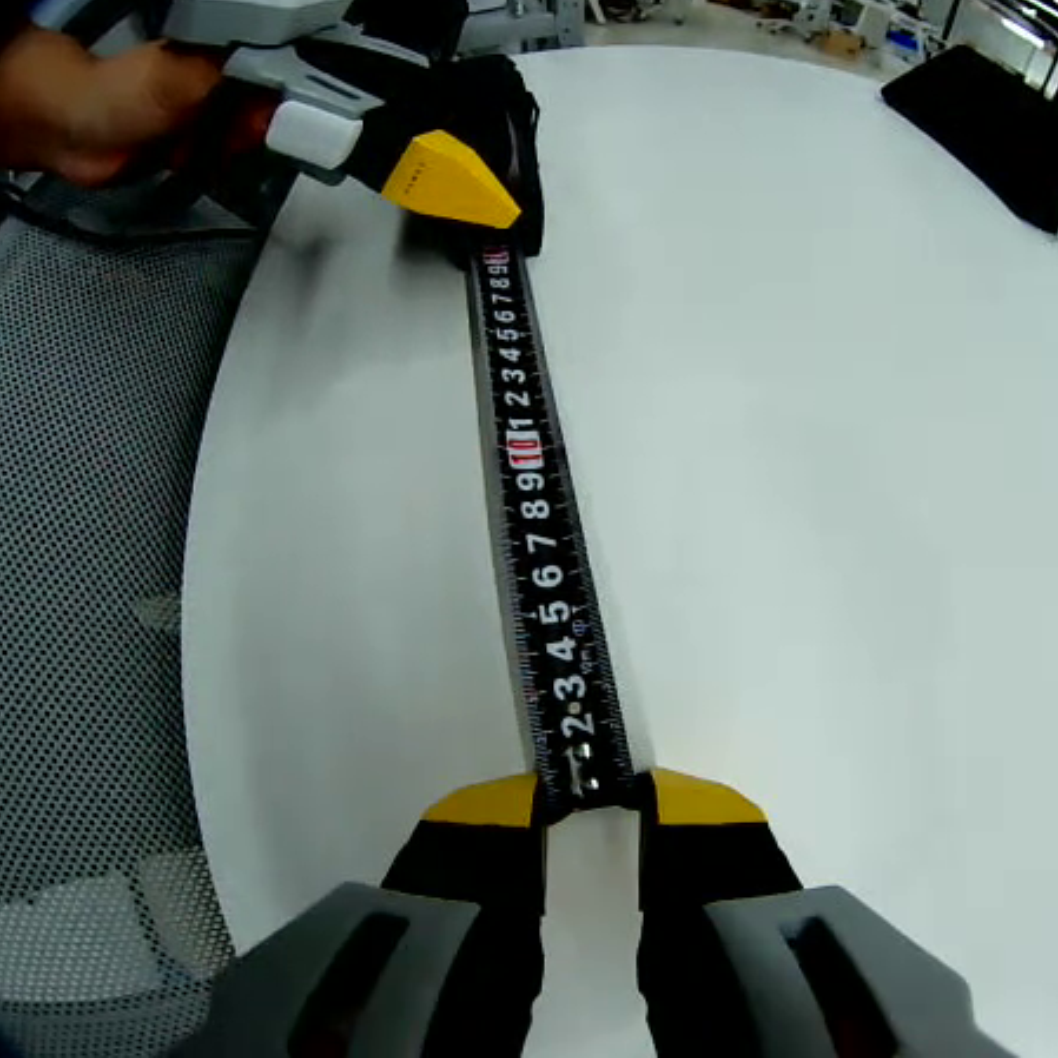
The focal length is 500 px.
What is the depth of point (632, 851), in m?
0.12
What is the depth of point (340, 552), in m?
0.15
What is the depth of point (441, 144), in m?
0.13
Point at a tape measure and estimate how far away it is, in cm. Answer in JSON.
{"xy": [554, 635], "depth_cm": 11.6}
